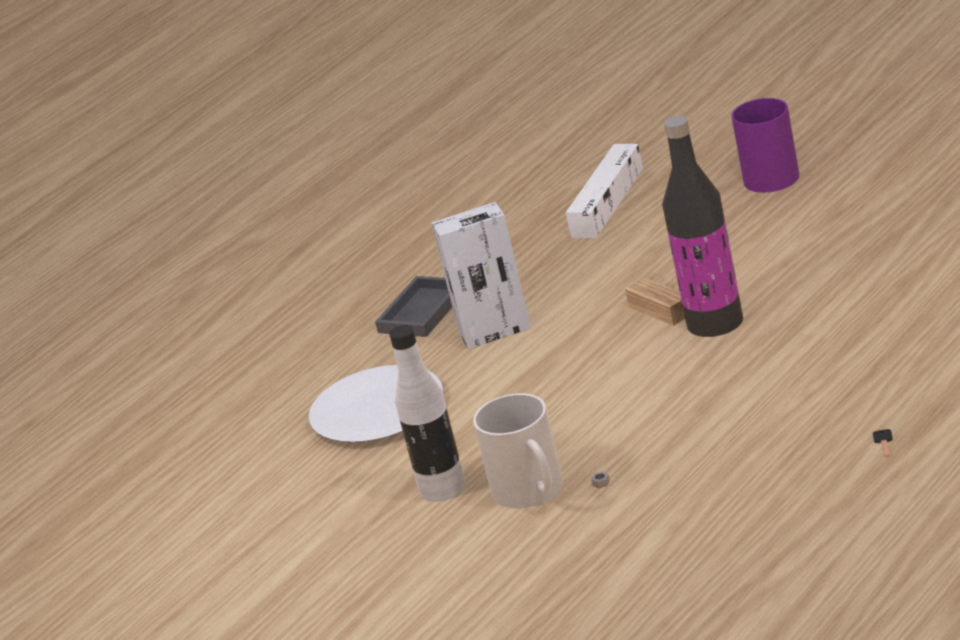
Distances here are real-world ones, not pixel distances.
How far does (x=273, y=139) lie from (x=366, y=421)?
947 millimetres

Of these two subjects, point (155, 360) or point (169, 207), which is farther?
point (169, 207)

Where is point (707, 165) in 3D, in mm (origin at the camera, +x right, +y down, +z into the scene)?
(335, -227, 3933)

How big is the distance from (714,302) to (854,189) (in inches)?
15.70

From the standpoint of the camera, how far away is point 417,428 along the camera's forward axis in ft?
10.697

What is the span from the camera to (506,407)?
3290mm

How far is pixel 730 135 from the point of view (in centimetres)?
400.0

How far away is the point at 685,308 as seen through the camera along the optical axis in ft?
11.535

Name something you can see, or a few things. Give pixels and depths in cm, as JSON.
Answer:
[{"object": "nut", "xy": [600, 479], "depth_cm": 326.1}, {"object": "mug", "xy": [765, 145], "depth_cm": 378.3}]

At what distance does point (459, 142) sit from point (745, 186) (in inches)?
21.08

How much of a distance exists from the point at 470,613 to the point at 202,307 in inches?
37.43

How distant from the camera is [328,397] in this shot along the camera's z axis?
140.23 inches

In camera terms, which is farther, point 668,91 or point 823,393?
point 668,91

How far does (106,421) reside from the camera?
3660mm

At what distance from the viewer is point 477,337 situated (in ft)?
11.857

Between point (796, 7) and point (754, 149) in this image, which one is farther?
point (796, 7)

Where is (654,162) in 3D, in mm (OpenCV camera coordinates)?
(260, -234, 3977)

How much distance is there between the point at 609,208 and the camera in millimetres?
3853
